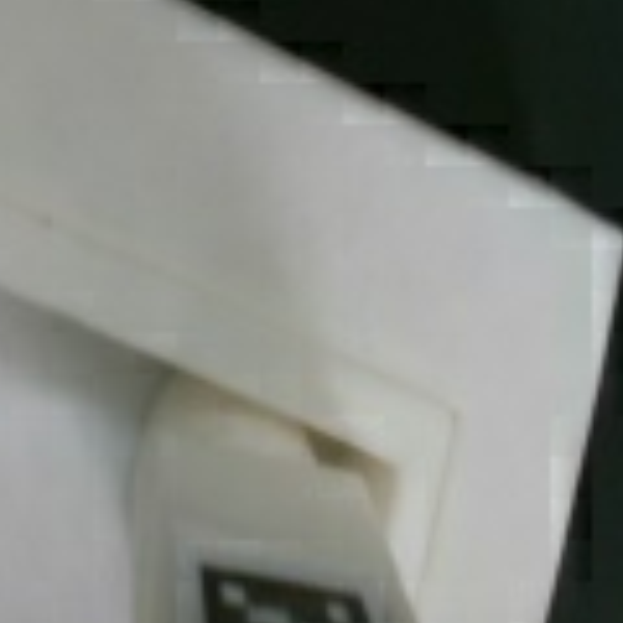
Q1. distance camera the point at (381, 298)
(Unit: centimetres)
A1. approximately 12 centimetres

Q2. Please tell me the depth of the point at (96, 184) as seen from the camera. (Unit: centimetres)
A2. approximately 11 centimetres

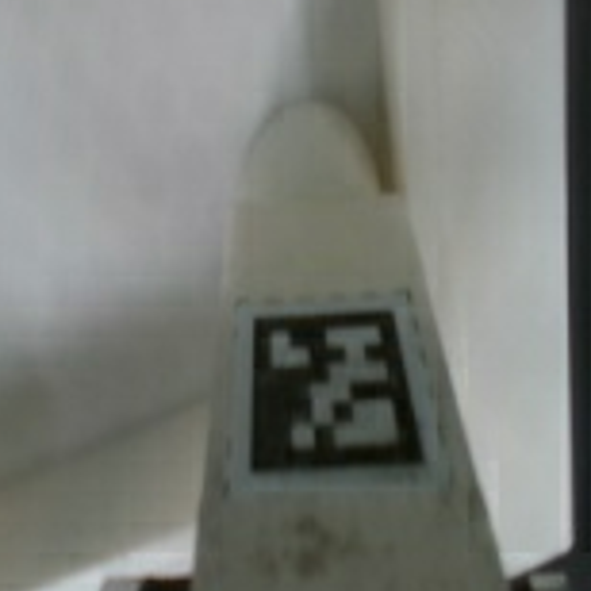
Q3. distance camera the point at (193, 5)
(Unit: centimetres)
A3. approximately 12 centimetres

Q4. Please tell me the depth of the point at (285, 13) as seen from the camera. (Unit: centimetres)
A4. approximately 12 centimetres

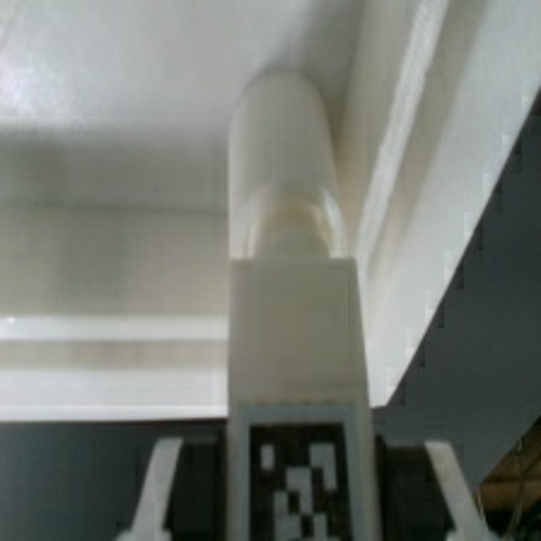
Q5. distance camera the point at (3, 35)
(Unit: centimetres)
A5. approximately 10 centimetres

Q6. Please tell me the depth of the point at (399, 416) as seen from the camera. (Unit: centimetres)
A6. approximately 23 centimetres

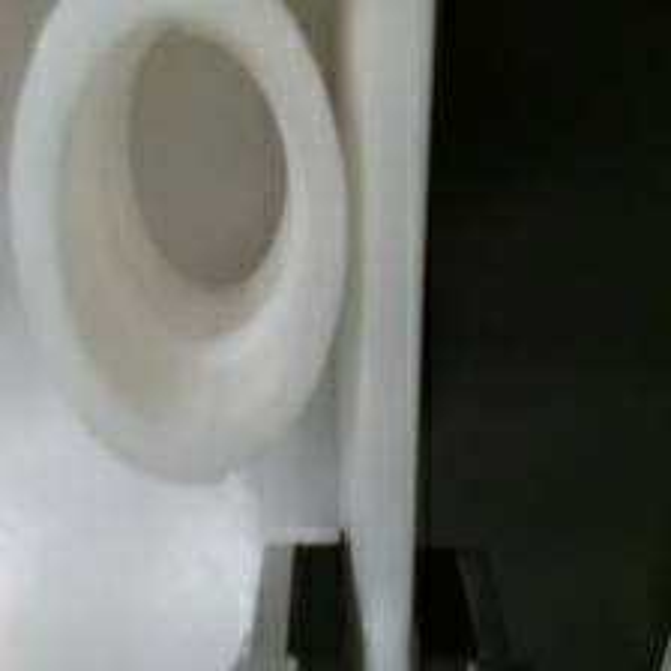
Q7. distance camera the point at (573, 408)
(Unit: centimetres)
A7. approximately 10 centimetres

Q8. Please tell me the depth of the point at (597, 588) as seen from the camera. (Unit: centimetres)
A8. approximately 12 centimetres

